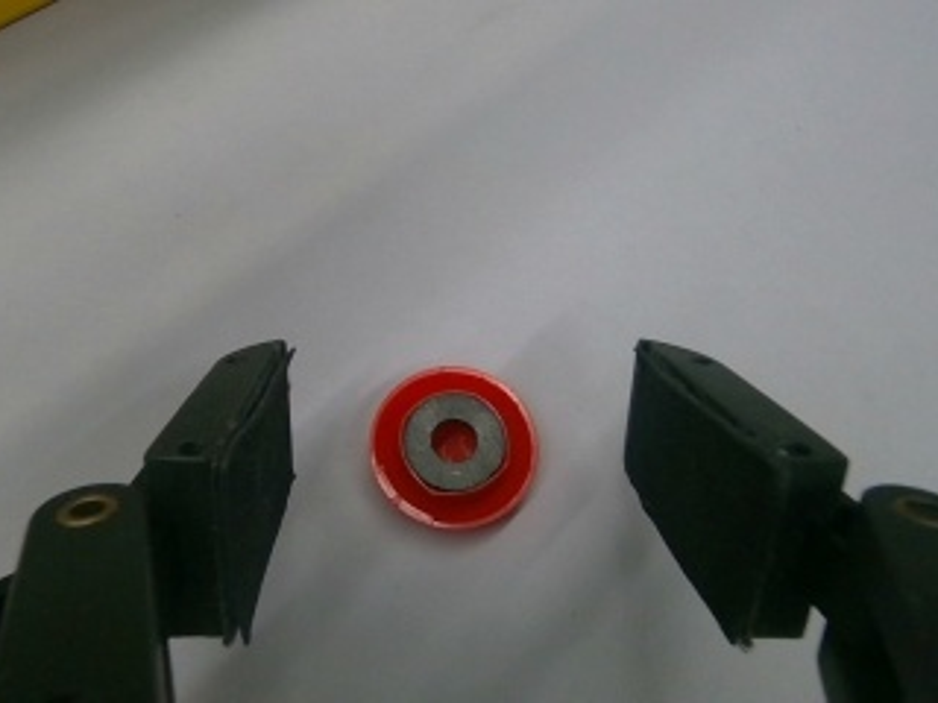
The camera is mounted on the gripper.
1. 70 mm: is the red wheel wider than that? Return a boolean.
false
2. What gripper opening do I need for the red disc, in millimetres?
28 mm
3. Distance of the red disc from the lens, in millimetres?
108 mm
